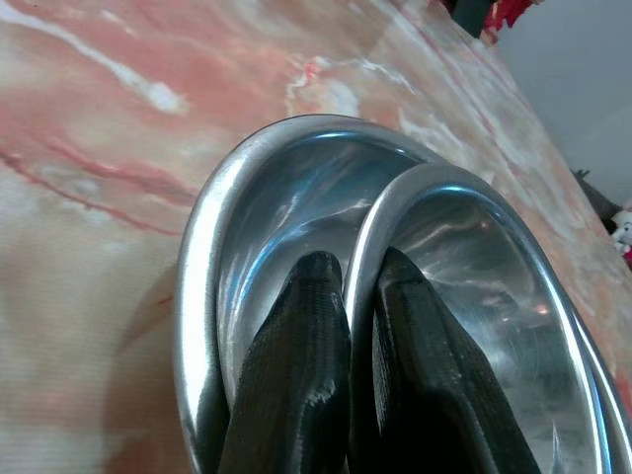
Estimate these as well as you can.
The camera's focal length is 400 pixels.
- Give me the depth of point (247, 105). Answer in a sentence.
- The depth of point (247, 105) is 7.8 inches.
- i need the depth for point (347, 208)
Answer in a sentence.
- Point (347, 208) sits 6.0 inches from the camera.
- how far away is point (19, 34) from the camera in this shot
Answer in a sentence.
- Relative to the camera, point (19, 34) sits at a depth of 5.7 inches.
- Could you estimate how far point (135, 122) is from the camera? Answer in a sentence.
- Along the camera's viewing axis, point (135, 122) is 6.0 inches out.
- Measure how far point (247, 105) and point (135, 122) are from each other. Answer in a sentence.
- A string stretched from point (247, 105) to point (135, 122) would measure 2.4 inches.
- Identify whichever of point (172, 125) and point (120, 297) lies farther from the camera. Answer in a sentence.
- Of point (172, 125) and point (120, 297), the one sitting further away is point (172, 125).
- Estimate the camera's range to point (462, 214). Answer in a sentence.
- Point (462, 214) has a depth from the camera of 5.8 inches.
